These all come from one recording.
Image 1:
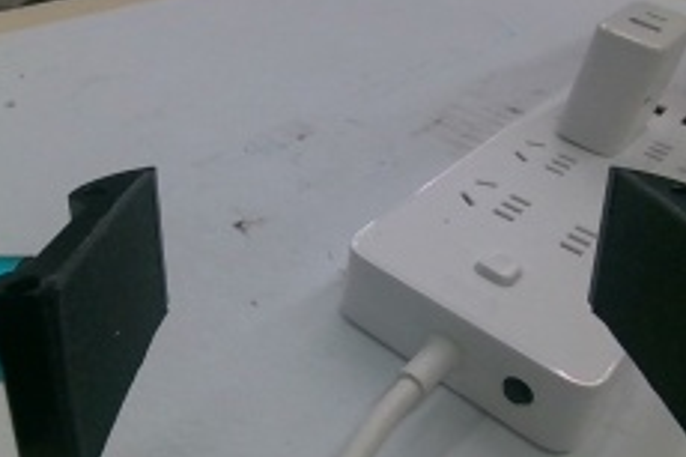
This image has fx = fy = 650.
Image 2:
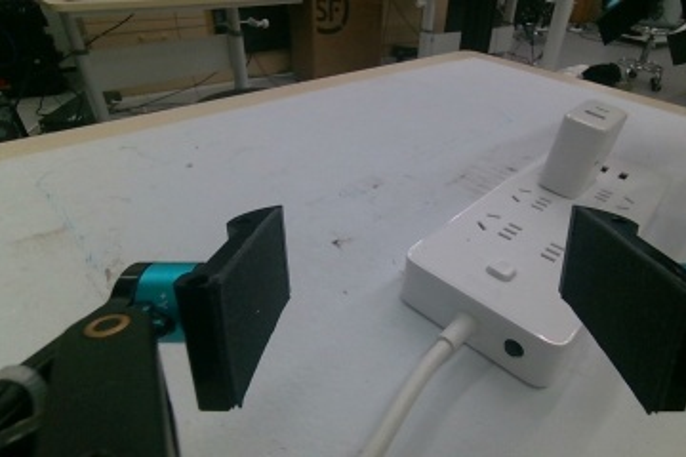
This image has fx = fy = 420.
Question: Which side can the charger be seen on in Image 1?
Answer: Right.

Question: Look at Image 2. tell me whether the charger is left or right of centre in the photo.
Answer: Right.

